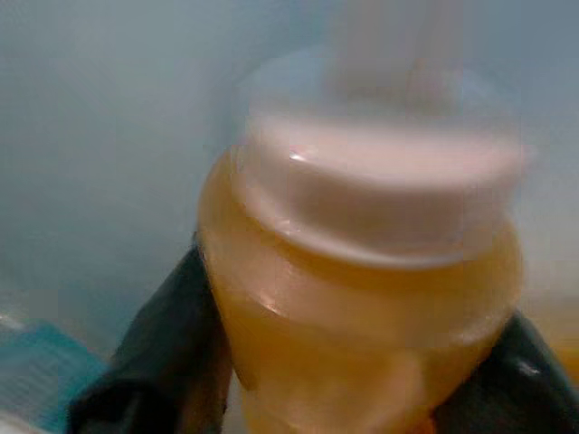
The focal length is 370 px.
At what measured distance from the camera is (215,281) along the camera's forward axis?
2.46 inches

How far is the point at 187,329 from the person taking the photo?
56mm

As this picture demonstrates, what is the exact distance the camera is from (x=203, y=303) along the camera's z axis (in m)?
0.06

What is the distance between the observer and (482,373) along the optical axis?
6.0cm

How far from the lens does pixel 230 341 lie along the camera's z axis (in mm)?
62

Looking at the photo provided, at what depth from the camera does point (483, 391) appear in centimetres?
6.0

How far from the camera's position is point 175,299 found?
6.0 centimetres

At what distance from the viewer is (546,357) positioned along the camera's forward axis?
59 millimetres

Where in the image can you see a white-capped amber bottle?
[362,297]
